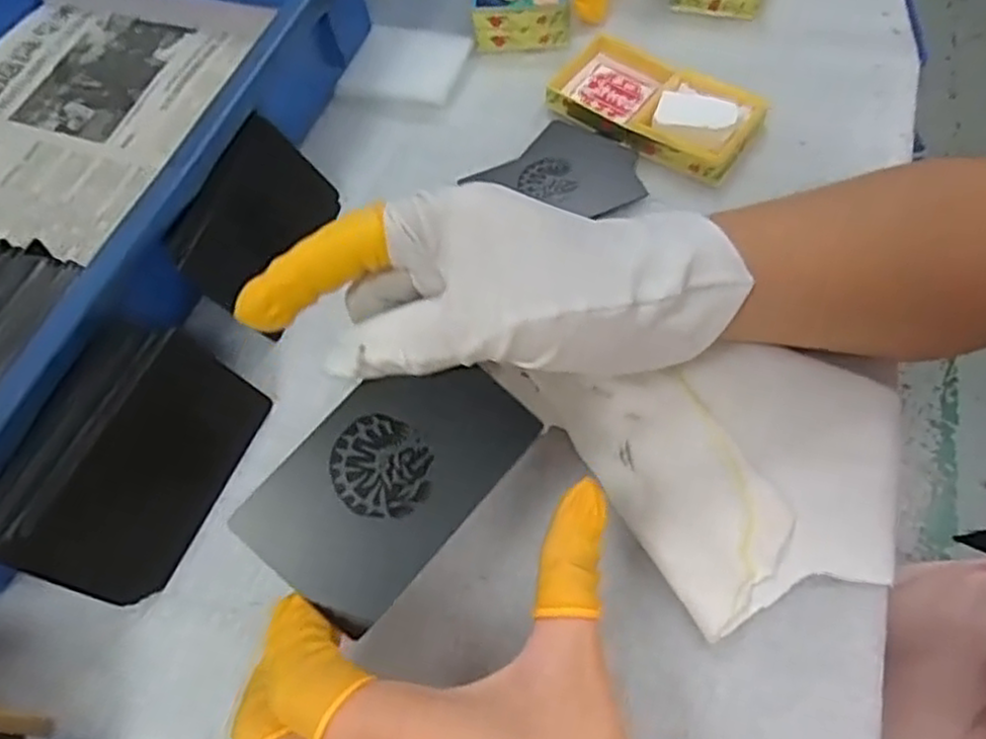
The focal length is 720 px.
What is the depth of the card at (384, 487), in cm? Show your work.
Edge pixels: (483, 370), (289, 586)
True size ≈ 9.1 cm
Size in the image = √((483 − 289)² + (586 − 370)²) = 290 px
Distance from the camera = focal length × true size / size in the image = 720 × 9.1 / 290 = 22.6 cm
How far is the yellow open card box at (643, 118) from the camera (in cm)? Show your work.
Edge pixels: (560, 69), (748, 146)
True size ≈ 11.0 cm
Size in the image = √((748 − 560)² + (146 − 69)²) = 203 px
Distance from the camera = focal length × true size / size in the image = 720 × 11.0 / 203 = 39.0 cm
